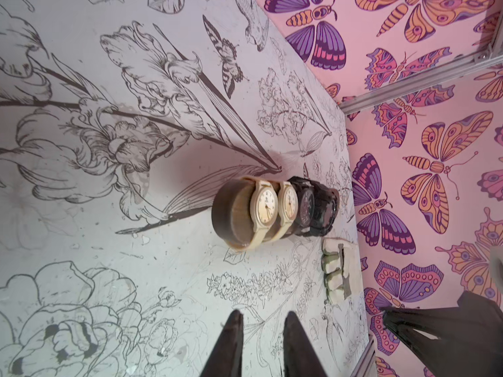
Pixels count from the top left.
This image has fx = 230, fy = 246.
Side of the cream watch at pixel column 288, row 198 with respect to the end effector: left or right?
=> Right
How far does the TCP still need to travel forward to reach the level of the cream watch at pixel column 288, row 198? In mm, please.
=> Approx. 128 mm
